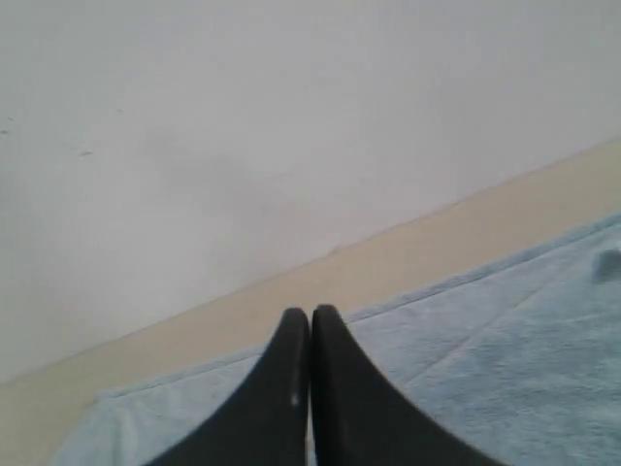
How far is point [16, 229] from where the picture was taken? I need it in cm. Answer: Around 81.6 centimetres.
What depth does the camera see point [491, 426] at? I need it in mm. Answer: Around 350 millimetres.
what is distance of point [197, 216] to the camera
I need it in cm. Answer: Around 74.3 centimetres.
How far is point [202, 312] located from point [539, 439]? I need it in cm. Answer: Around 58.8 centimetres.
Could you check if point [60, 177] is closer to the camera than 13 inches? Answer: No.
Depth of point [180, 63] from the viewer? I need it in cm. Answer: Around 63.9 centimetres.
